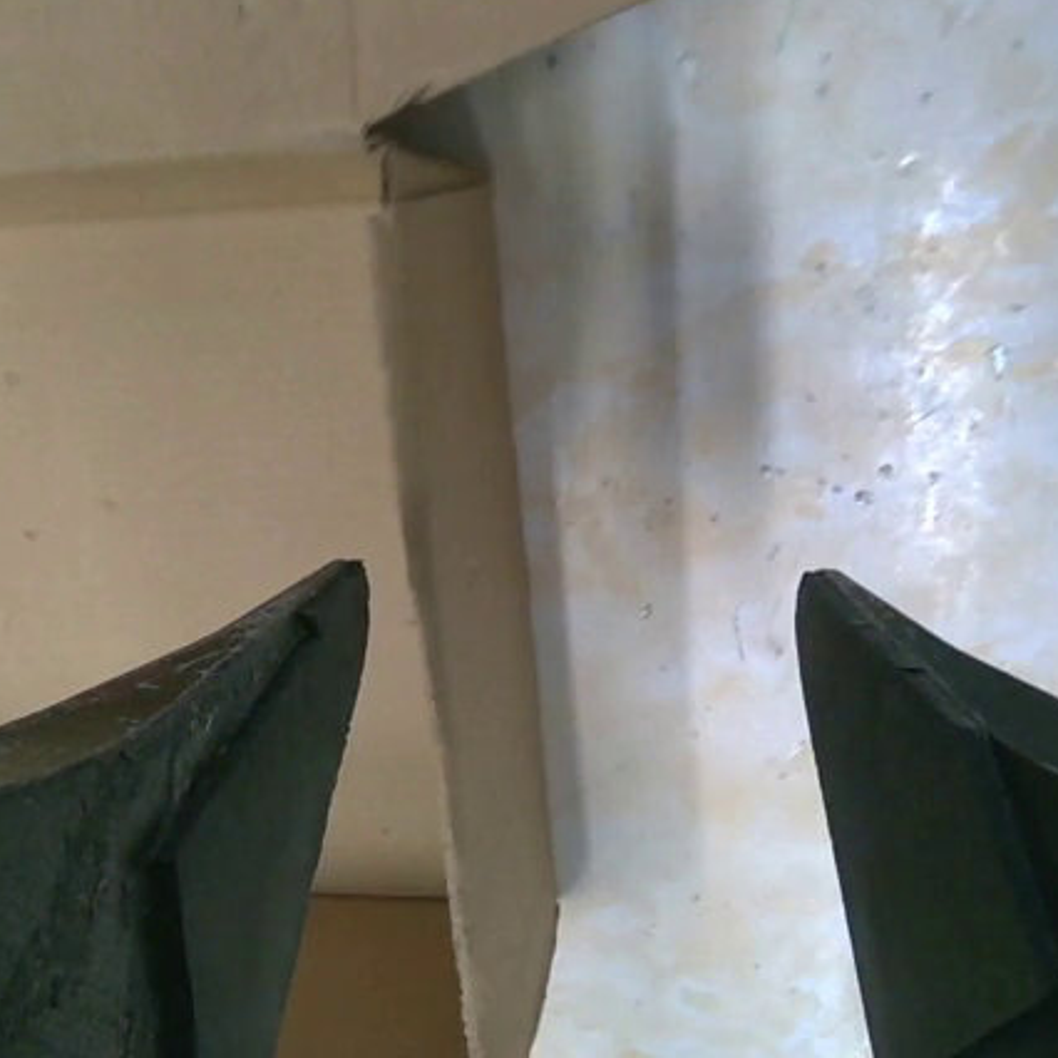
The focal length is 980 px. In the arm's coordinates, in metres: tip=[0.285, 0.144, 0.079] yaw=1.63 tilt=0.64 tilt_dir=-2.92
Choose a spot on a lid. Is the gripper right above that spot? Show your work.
Lid: at (8, 16)
Where the gripper would land: (612, 487)
Error right in the picture ≈ -0.086 m
Error up in the picture ≈ 0.086 m
Picture right, in the arm's axes = (cos(yaw), sin(yaw)) = (cos(1.63), sin(1.63)) = (-0.059, 0.998)
Picture up, in the arm's axes = (-sin(yaw), cos(yaw)) = (-0.998, -0.059)
Move = error right · picture right + error up · picture up = -0.086 · (-0.059, 0.998) + 0.086 · (-0.998, -0.059) = (-0.081, -0.091) m
Goal = tip + move = (0.285, 0.144) + (-0.081, -0.091) = (0.204, 0.053) m
Distance to move = √((-0.081)² + (-0.091)²) = 0.122 m
Lined up (within 0.02 m)? 0.122 ≥ 0.02, so no
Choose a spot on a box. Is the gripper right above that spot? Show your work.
Box: at (152, 339)
Where the gripper would land: (612, 487)
Error right in the picture ≈ -0.101 m
Error up in the picture ≈ 0.031 m
Picture right, in the arm's axes = (cos(yaw), sin(yaw)) = (cos(1.63), sin(1.63)) = (-0.059, 0.998)
Picture up, in the arm's axes = (-sin(yaw), cos(yaw)) = (-0.998, -0.059)
Move = error right · picture right + error up · picture up = -0.101 · (-0.059, 0.998) + 0.031 · (-0.998, -0.059) = (-0.025, -0.103) m
Goal = tip + move = (0.285, 0.144) + (-0.025, -0.103) = (0.260, 0.041) m
Distance to move = √((-0.025)² + (-0.103)²) = 0.106 m
Lined up (within 0.02 m)? 0.106 ≥ 0.02, so no
